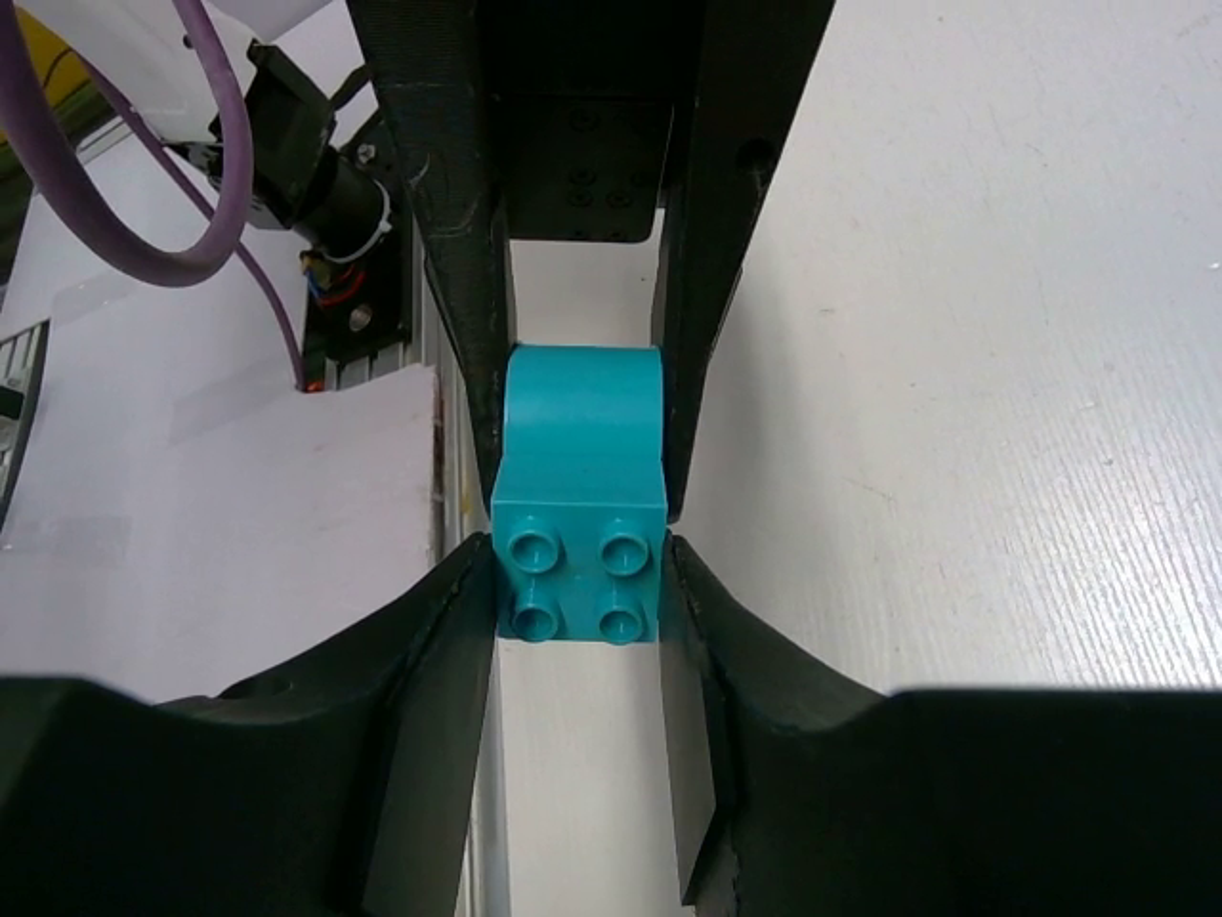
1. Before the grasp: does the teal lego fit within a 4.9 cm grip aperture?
Yep
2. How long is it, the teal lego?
Approximately 5.9 cm
